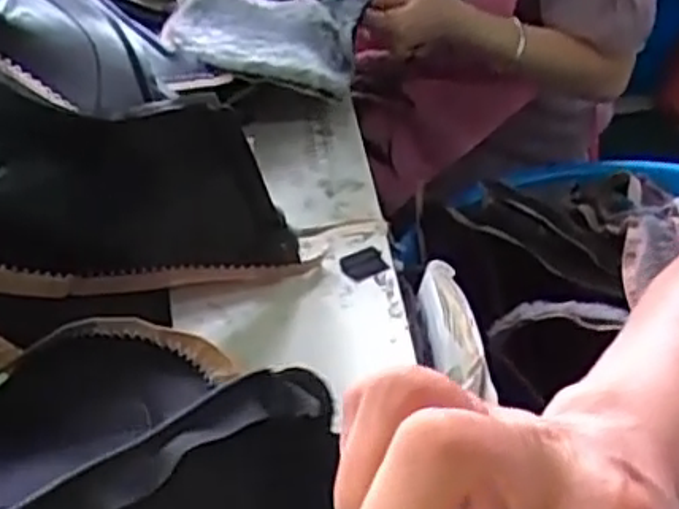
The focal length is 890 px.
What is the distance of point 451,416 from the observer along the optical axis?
19.2 centimetres

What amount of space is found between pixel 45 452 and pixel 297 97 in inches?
16.58

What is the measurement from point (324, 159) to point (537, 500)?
0.572m

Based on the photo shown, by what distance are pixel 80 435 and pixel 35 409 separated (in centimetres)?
4.1

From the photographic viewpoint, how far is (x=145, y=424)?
17.43 inches

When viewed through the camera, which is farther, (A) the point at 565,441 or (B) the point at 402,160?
(B) the point at 402,160

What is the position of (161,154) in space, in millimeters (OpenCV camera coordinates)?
(-100, -56, 499)

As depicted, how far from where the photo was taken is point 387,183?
3.460 ft

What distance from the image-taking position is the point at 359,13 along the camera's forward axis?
0.798 meters

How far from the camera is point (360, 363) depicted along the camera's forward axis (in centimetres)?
56.5

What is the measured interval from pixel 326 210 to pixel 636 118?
1.425m

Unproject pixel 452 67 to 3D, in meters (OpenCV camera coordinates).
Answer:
(0.131, -0.216, 1.016)

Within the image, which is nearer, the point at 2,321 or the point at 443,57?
the point at 2,321

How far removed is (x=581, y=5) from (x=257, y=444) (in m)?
0.761

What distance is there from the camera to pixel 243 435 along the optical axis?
239 mm

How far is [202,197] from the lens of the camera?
0.536 m

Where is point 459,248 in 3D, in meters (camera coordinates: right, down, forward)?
(0.139, -0.007, 1.023)

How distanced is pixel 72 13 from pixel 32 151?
0.183 m

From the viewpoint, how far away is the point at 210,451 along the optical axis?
0.771 feet

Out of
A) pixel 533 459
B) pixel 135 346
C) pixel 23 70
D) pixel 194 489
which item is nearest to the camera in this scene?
pixel 533 459

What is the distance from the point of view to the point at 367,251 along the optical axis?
2.069 feet

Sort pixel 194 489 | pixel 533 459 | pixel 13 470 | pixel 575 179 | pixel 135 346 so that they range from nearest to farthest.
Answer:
pixel 533 459 < pixel 194 489 < pixel 13 470 < pixel 135 346 < pixel 575 179

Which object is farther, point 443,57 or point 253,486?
point 443,57
